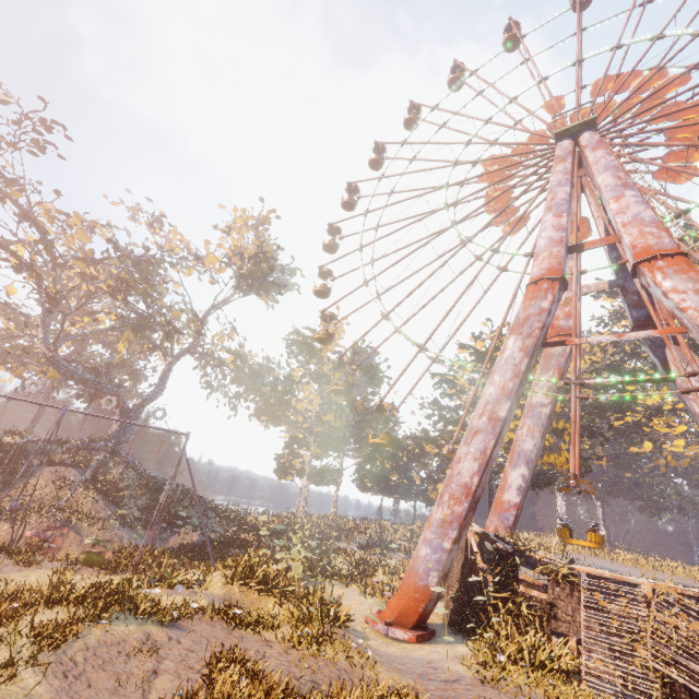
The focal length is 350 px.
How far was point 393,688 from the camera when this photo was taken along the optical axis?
334 inches

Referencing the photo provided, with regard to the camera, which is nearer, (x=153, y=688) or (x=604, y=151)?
(x=153, y=688)

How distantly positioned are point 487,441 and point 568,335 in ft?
35.4

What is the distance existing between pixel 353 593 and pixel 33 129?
32.5 meters

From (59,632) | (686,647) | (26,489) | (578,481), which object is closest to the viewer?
(59,632)

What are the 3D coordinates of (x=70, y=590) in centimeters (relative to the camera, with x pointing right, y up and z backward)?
(-707, -610, -885)

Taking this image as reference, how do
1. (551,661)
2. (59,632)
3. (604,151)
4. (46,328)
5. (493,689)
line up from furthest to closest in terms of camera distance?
(46,328) > (604,151) > (551,661) > (493,689) > (59,632)

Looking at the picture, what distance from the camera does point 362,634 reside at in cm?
1241

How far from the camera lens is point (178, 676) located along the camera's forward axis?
23.4 feet

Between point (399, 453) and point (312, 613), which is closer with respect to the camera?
point (312, 613)

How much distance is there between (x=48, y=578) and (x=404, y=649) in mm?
12623

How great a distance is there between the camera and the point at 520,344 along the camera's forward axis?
1594 centimetres

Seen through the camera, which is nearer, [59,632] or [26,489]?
[59,632]

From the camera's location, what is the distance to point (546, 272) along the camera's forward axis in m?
17.1

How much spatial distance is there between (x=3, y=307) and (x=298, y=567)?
2031 inches

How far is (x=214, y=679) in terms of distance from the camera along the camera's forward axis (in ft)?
22.5

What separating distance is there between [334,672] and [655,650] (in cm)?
959

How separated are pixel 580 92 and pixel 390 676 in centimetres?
3741

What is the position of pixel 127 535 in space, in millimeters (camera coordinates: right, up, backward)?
(-13832, -11589, -21750)

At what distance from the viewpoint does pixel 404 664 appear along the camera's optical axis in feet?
32.9

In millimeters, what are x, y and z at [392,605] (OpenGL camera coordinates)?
(1653, -9813, -13391)

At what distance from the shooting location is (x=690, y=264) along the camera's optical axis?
13859 millimetres

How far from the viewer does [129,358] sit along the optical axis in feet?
165
